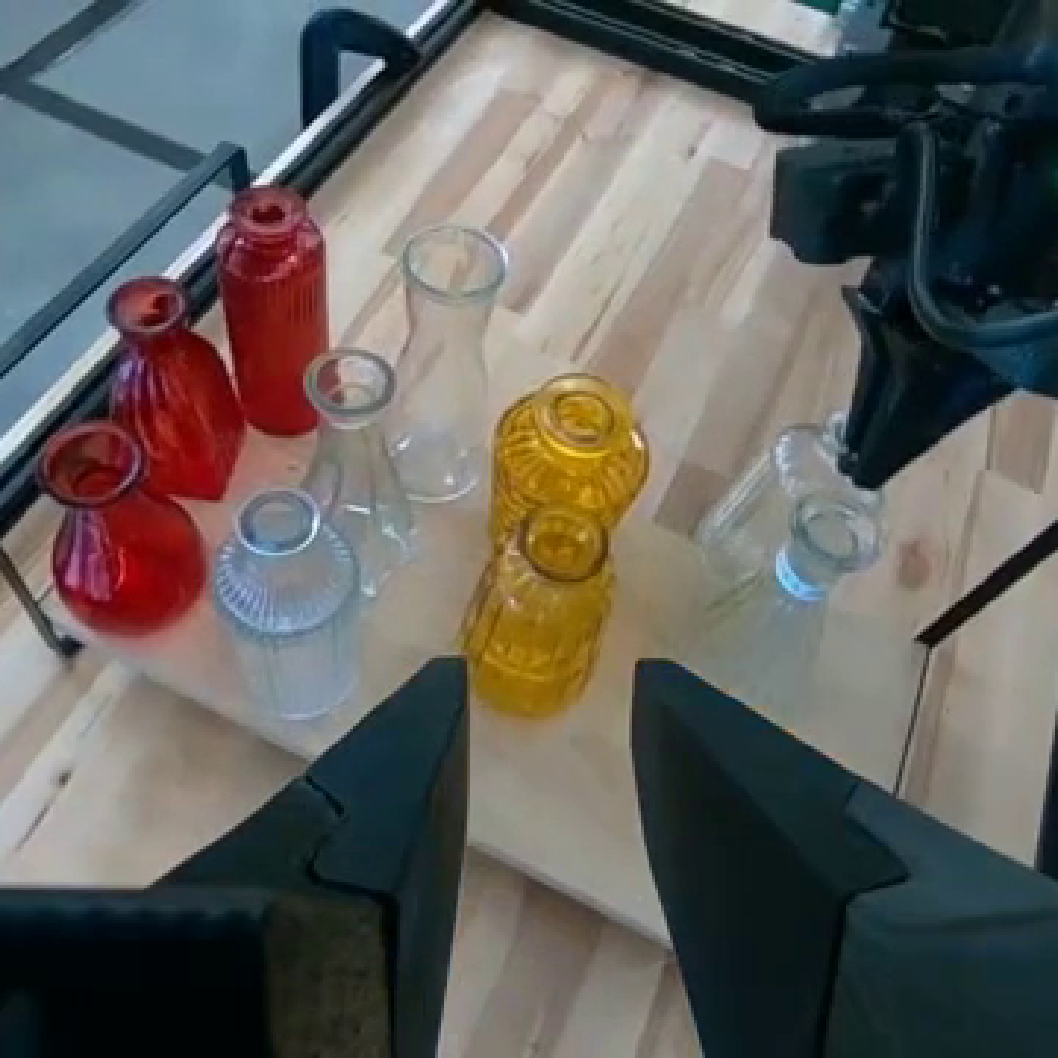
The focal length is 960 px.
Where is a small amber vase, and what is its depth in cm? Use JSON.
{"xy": [545, 589], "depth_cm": 37.5}
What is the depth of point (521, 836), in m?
0.420
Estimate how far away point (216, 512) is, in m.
0.497
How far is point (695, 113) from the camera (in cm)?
79.8
